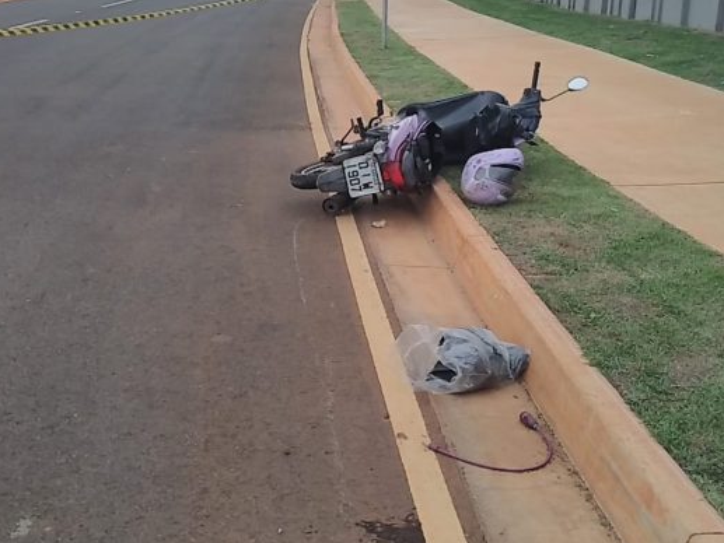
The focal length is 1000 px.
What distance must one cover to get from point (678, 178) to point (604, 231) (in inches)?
68.0

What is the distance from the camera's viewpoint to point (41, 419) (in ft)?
13.2

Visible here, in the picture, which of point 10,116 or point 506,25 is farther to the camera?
point 506,25

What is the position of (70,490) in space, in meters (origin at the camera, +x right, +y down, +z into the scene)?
(-1.03, 0.77, 3.52)

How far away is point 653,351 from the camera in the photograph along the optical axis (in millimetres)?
4227

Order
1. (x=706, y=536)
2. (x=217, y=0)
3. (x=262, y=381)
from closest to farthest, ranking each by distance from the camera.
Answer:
1. (x=706, y=536)
2. (x=262, y=381)
3. (x=217, y=0)

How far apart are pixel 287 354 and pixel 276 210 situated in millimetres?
2595

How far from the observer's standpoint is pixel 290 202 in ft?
24.3

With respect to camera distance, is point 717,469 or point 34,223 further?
point 34,223

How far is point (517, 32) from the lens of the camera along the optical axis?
1863cm

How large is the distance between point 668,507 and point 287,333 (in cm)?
232

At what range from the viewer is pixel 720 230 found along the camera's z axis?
6.03m

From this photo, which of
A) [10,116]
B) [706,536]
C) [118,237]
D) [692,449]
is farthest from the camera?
[10,116]

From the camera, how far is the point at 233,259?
6.02 m

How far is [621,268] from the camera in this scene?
532 centimetres

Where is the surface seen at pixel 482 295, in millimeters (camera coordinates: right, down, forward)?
(639, 130, 5344)

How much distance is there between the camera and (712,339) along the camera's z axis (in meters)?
4.37

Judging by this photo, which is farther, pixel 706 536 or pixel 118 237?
pixel 118 237

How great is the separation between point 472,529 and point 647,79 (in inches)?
394

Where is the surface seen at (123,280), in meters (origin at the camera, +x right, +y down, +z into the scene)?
(-1.34, 0.05, 5.58)

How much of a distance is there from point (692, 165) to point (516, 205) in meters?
1.96

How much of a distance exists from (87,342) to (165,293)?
2.44ft

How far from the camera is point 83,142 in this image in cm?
921
